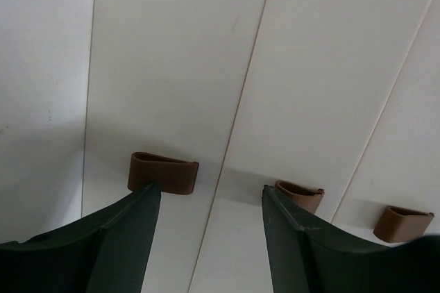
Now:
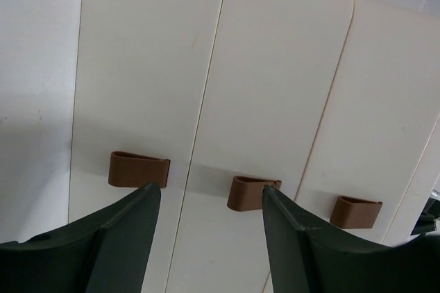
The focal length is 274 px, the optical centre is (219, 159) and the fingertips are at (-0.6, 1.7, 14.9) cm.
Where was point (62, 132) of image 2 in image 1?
[74, 135]
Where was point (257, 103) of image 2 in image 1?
[304, 102]
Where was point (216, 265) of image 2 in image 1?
[243, 273]
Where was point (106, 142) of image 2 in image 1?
[125, 144]
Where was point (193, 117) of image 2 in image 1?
[227, 117]
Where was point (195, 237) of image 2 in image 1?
[222, 245]
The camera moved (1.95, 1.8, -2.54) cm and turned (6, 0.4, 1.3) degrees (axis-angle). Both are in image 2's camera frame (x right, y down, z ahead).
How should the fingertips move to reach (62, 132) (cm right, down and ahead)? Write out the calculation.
In image 1: (74, 135)
Lens distortion: small
Without the rotation = (74, 135) rotated by (-6, -0.4, -1.3) degrees = (72, 167)
Shift in y = 167 − 132 = 35 px
Pixels from centre = 167 − 159 = 8 px
Depth = (focal length × move down − pixels from centre × move ahead) ÷ shift = (274 × 1.8 − 8 × (-2.54)) ÷ 35 = (493.2 − (-20.32)) ÷ 35 = 513.52 ÷ 35 = 14.7 cm
Right of the camera = (x − centre x) × depth ÷ focal length = (62 − 219) × 14.7 ÷ 274 = -8.4 cm
Down from the camera = (y − centre y) × depth ÷ focal length = (132 − 159) × 14.7 ÷ 274 = -1.4 cm
From the fingertips = (right, down, depth) − fingertips = (-8.4, -1.4, 14.7) − (-0.6, 1.7, 14.9) = (-7.8, -3.1, -0.2) cm
Is that point where the fingertips would close? no
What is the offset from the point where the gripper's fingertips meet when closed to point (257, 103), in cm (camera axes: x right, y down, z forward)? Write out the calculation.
In image 1: (304, 102)
Lens distortion: small
Without the rotation = (304, 102) rotated by (-6, -0.4, -1.3) degrees = (300, 130)
Shift in x = 300 − 257 = 43 px
Pixels from centre = 300 − 219 = 81 px
Depth = (focal length × move right − pixels from centre × move ahead) ÷ shift = (274 × 1.95 − 81 × (-2.54)) ÷ 43 = (534.3 − (-205.74)) ÷ 43 = 740.04 ÷ 43 = 17.2 cm
Right of the camera = (x − centre x) × depth ÷ focal length = (257 − 219) × 17.2 ÷ 274 = 2.4 cm
Down from the camera = (y − centre y) × depth ÷ focal length = (103 − 159) × 17.2 ÷ 274 = -3.5 cm
From the fingertips = (right, down, depth) − fingertips = (2.4, -3.5, 17.2) − (-0.6, 1.7, 14.9) = (3.0, -5.2, 2.3) cm
Is that point where the fingertips would close? no
